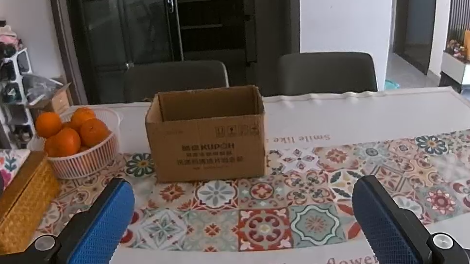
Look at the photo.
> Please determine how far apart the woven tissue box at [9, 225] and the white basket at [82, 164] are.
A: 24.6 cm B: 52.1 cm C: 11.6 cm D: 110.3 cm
A
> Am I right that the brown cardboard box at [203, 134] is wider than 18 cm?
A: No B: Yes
B
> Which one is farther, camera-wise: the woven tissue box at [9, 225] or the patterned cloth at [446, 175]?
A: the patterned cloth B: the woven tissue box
A
